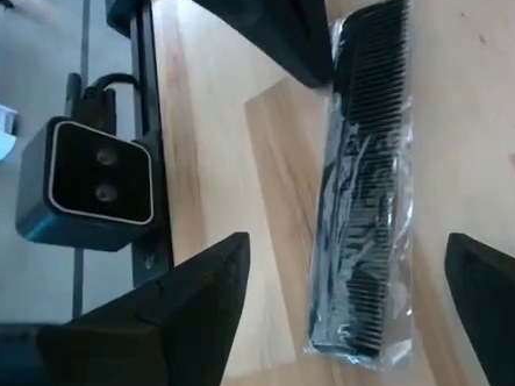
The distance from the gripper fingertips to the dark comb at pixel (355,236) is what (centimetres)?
1.8 centimeters
